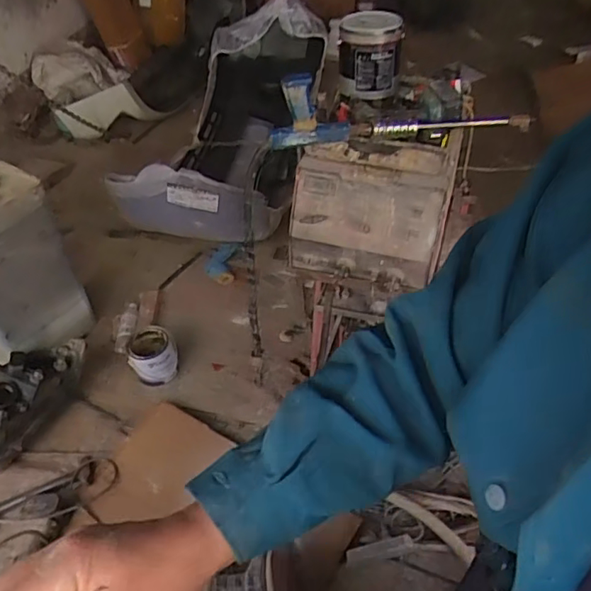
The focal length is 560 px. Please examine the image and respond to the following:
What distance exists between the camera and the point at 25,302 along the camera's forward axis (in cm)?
185.6

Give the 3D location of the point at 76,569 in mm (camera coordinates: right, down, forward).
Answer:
(-137, 172, 352)

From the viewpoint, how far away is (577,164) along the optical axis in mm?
329

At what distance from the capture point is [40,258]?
1868 millimetres

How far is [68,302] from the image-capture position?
2031 mm

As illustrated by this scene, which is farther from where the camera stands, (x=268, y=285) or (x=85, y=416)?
(x=268, y=285)

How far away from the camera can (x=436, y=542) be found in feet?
4.776

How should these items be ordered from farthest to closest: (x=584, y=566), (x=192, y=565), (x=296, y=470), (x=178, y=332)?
(x=178, y=332) > (x=296, y=470) > (x=192, y=565) > (x=584, y=566)

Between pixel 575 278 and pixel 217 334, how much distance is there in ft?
6.165

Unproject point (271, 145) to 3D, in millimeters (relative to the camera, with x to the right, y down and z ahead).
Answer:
(-52, -330, 1234)

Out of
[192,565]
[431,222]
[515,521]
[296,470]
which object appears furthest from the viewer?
[431,222]

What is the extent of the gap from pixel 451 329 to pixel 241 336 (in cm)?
172.0

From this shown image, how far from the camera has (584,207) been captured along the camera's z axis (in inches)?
11.78

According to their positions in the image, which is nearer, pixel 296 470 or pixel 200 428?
pixel 296 470

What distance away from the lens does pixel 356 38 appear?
1.359 metres

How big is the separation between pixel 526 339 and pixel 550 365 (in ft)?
0.060

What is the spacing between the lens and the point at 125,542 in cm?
37.0

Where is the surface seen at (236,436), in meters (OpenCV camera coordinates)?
(-0.185, 0.441, 1.756)

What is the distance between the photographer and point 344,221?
1.313 metres

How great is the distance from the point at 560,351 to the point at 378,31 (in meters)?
1.242

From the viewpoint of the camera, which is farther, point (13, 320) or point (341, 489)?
point (13, 320)

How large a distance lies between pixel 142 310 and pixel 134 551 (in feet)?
6.040

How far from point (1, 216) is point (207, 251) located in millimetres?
935
